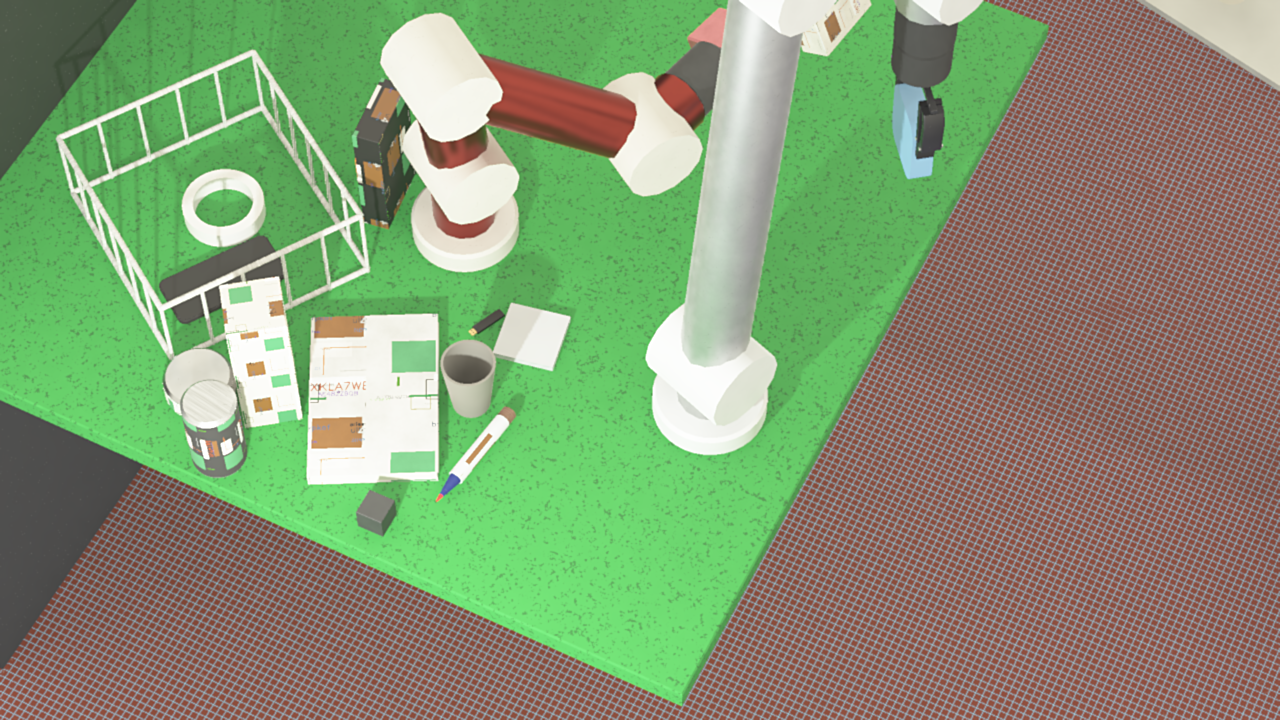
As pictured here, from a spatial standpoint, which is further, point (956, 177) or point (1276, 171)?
point (1276, 171)

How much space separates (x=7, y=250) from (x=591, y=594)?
877 mm

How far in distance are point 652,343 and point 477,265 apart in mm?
308

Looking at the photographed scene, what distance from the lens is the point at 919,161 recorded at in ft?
11.653

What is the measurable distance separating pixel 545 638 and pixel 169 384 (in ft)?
1.822

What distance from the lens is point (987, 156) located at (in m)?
4.955

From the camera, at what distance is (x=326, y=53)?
3.958 metres

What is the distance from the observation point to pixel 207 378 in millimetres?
3644

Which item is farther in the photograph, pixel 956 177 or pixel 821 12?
pixel 956 177

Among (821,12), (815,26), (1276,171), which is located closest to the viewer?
(821,12)

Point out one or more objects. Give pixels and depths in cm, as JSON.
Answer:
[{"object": "can", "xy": [213, 428], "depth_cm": 351.3}]

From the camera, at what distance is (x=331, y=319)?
370.9 cm

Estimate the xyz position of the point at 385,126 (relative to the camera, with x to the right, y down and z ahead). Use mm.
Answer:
(-307, -281, 3667)

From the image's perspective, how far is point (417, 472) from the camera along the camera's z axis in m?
3.592

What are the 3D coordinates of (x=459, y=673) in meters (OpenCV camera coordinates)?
(-0.264, 0.458, 4.445)

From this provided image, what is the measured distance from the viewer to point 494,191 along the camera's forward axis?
144.53 inches

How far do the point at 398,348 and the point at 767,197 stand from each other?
1.977 feet

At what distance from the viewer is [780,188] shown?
3840 mm
